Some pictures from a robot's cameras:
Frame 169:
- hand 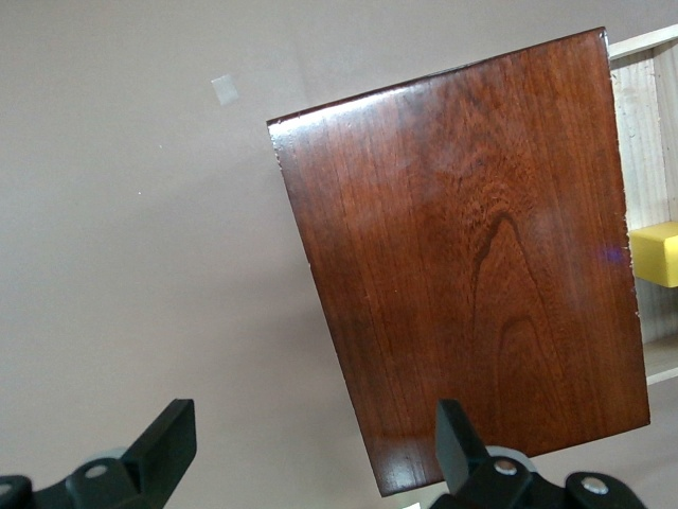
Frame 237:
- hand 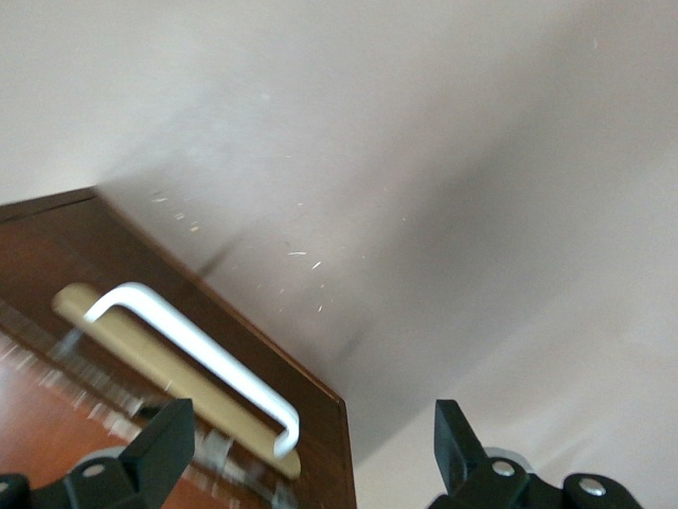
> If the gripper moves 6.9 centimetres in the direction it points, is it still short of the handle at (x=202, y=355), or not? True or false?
True
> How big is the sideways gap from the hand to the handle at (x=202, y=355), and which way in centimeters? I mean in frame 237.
8.2 left
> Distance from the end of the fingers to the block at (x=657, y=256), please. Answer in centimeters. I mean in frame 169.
39.4
